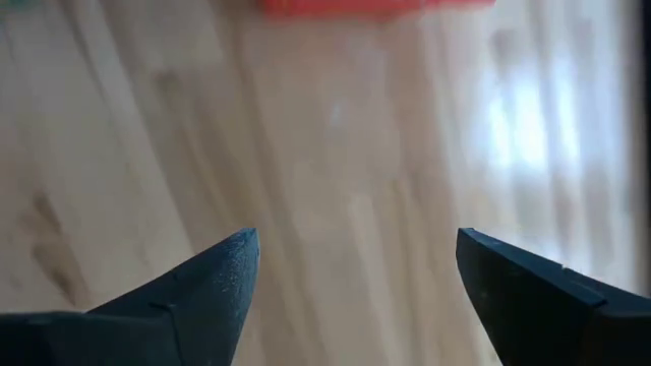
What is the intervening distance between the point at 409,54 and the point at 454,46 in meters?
0.04

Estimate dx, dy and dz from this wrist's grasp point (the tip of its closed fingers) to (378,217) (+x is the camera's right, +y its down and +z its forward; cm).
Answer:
(2.0, 0.2, 9.6)

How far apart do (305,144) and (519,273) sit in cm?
12.7

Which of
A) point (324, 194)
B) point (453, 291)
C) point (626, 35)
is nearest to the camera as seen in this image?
point (324, 194)

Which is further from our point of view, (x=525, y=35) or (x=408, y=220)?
(x=525, y=35)

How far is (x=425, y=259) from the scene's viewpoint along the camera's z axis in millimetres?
224

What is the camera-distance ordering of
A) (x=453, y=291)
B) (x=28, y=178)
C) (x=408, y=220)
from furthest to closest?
(x=453, y=291) → (x=408, y=220) → (x=28, y=178)

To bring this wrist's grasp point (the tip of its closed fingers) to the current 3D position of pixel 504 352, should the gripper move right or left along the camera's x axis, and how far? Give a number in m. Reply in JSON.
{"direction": "right", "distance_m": 0.034}

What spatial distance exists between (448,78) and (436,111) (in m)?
0.02

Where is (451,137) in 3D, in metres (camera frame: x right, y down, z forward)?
(0.082, -0.032, 0.223)

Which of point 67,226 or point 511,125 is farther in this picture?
point 511,125

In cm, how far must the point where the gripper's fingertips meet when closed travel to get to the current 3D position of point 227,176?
8.7

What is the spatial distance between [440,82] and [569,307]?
178 millimetres

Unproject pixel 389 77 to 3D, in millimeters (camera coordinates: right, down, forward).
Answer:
(35, -64, 199)

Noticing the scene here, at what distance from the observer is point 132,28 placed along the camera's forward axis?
0.14 meters

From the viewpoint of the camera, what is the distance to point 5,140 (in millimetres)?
130

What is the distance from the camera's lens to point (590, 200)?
294 millimetres

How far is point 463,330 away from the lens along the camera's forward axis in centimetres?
24.6

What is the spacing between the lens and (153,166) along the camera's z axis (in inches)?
5.98

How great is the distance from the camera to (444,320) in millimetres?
237

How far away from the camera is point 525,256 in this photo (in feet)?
0.27

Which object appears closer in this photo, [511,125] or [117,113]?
[117,113]

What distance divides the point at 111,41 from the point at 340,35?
0.11 meters

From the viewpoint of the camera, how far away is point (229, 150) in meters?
0.17

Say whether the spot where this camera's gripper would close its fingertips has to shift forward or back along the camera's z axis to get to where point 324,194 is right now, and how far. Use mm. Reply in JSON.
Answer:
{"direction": "forward", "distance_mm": 80}

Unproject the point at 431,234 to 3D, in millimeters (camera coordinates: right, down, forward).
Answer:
(69, 34, 224)
